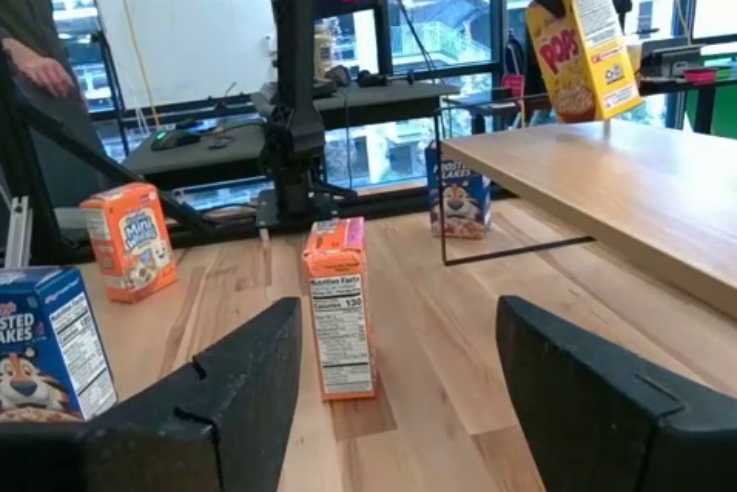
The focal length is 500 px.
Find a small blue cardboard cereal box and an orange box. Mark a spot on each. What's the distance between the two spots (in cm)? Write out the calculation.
Small blue cardboard cereal box: pixel (20, 307), depth ≈ 33.4 cm
Orange box: pixel (124, 213), depth ≈ 56.0 cm
Gap across the image ≈ 7.9 cm
Depth gap = 56.0 - 33.4 = 22.6 cm
Straight-line distance = √(gap across the image² + depth gap²) = √(7.9² + 22.6²) = 23.9 cm
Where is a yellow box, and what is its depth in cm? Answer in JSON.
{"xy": [580, 42], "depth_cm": 44.9}
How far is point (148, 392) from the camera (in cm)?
6.6
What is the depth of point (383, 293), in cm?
53.9
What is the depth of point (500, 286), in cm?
52.6
